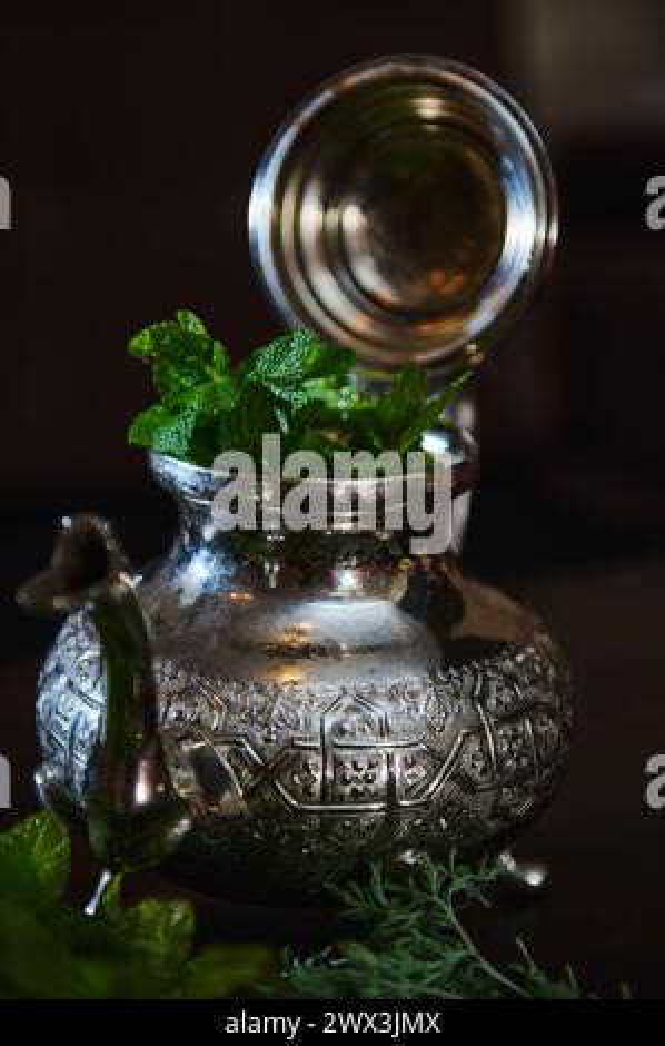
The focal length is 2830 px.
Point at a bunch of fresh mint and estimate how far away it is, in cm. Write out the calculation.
Position in the image: (272, 399)
Edges: (156, 386), (441, 412)
Span in pixels = sqrt((441 - 156)**2 + (412 - 386)**2) = 286 px
Actual span ~ 7.0 cm
Depth = focal length * actual span / span in pixels = 2830 * 7.0 / 286 = 69.3 cm
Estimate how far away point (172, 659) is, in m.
0.69
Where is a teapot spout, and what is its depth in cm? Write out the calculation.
Position in the image: (130, 702)
Edges: (81, 515), (147, 866)
Span in pixels = sqrt((147 - 81)**2 + (866 - 515)**2) = 357 px
Actual span ~ 8.3 cm
Depth = focal length * actual span / span in pixels = 2830 * 8.3 / 357 = 65.8 cm
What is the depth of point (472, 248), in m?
0.81
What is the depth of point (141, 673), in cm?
65.3
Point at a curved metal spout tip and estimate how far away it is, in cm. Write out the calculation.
Position in the image: (74, 566)
Edges: (34, 610), (112, 528)
Span in pixels = sqrt((112 - 34)**2 + (610 - 528)**2) = 113 px
Actual span ~ 2.6 cm
Depth = focal length * actual span / span in pixels = 2830 * 2.6 / 113 = 65.1 cm
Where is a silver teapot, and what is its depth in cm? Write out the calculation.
Position in the image: (330, 619)
Edges: (236, 893), (450, 65)
Span in pixels = sqrt((450 - 236)**2 + (893 - 65)**2) = 855 px
Actual span ~ 20.9 cm
Depth = focal length * actual span / span in pixels = 2830 * 20.9 / 855 = 69.2 cm
